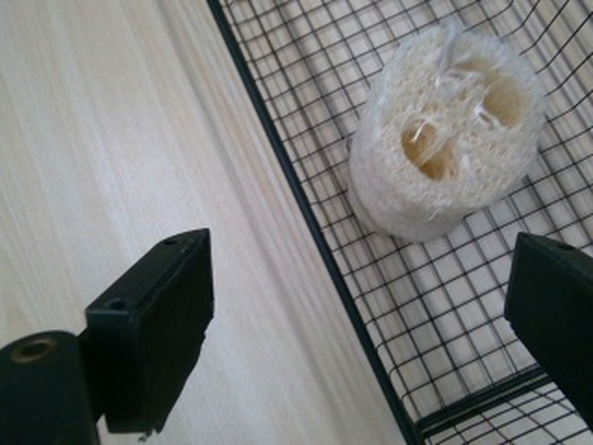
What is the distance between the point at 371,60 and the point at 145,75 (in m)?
0.13

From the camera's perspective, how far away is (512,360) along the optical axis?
0.19 metres

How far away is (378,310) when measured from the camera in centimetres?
20.3

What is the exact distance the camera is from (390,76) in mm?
128

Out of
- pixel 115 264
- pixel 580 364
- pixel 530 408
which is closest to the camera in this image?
pixel 580 364

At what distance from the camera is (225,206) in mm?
221

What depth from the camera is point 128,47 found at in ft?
0.80

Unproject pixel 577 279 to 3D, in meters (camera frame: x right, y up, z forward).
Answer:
(0.051, -0.010, 0.070)

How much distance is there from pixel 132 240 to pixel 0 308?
0.08m

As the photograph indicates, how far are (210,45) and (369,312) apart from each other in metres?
0.18

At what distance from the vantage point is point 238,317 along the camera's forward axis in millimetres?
212

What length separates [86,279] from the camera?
22.5 cm

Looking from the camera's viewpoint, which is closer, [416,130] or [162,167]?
[416,130]

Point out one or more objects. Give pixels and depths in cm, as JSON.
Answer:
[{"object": "bare table", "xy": [37, 139], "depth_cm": 24.2}, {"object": "basket", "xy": [577, 230], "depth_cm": 19.6}, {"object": "loofah", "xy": [447, 130], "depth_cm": 13.0}]

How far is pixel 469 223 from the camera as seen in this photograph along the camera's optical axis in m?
0.20

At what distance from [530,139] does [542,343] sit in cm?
7.9

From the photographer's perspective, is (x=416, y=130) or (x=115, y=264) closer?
(x=416, y=130)

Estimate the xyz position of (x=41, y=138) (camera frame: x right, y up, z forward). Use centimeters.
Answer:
(-14.8, 4.9, 24.2)
